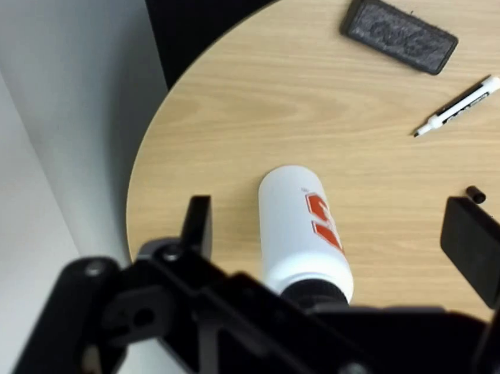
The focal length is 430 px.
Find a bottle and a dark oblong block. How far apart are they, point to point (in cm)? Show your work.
Bottle: at (290, 215), depth ≈ 47.7 cm
Dark oblong block: at (399, 34), depth ≈ 48.6 cm
Offset across the image ≈ 23.8 cm
Depth offset = 48.6 - 47.7 = 0.9 cm
Total distance = √(offset across the image² + depth offset²) = √(23.8² + 0.9²) = 23.8 cm
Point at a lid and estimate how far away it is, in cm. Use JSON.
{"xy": [314, 290], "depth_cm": 38.2}
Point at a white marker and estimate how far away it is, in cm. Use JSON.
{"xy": [459, 105], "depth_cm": 53.4}
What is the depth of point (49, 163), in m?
0.48
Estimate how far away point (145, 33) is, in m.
1.05
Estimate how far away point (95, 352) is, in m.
0.09
